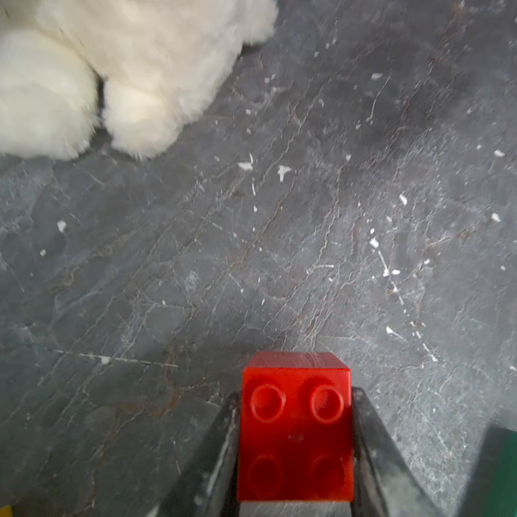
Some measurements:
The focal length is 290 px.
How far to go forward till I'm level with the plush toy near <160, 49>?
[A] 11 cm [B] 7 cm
A
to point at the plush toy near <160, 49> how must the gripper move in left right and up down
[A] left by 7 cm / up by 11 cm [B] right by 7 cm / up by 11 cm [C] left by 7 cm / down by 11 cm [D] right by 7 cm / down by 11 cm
A
